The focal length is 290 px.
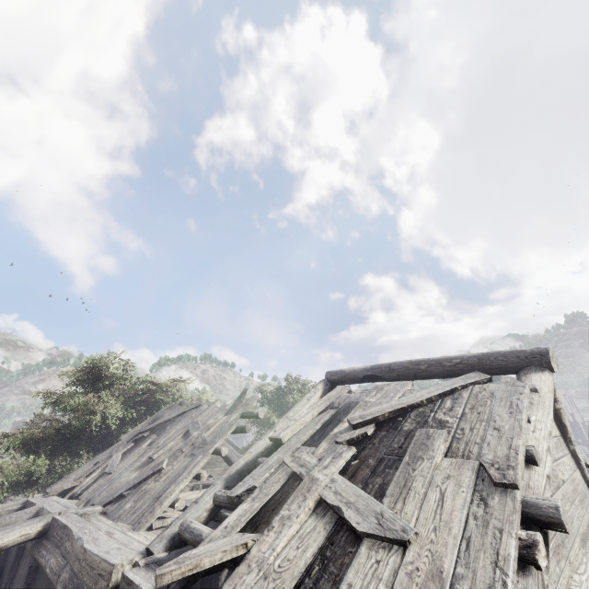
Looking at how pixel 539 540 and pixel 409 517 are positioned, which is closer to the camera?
pixel 539 540

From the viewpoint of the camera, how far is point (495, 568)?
2.18 metres

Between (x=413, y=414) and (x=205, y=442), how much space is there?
6089mm

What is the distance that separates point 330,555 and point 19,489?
1836 cm

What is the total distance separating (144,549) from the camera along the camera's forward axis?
4.95 meters

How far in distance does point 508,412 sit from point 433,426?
3.10 feet

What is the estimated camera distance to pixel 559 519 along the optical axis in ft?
7.97

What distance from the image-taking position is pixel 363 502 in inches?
125

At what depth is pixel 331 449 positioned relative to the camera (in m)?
4.40

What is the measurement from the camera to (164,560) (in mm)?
4215

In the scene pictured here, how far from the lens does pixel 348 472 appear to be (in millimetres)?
3904

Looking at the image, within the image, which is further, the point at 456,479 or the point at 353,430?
the point at 353,430

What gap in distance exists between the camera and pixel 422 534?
2.61 m

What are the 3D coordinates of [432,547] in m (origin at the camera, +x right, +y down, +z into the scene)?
(1.16, 2.13, 2.48)

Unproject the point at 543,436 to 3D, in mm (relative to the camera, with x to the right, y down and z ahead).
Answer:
(2965, 1694, 3508)

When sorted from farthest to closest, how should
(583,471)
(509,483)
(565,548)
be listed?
(583,471)
(565,548)
(509,483)

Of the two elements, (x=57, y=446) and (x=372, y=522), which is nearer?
(x=372, y=522)

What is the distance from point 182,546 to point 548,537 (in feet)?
15.7

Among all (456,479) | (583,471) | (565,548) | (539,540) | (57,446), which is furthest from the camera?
(57,446)

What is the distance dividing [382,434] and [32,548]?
27.6ft

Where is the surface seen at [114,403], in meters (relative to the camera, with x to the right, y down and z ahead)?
(-9.92, 6.01, 16.23)

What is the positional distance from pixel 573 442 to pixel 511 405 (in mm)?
3043

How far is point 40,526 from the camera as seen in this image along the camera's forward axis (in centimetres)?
675
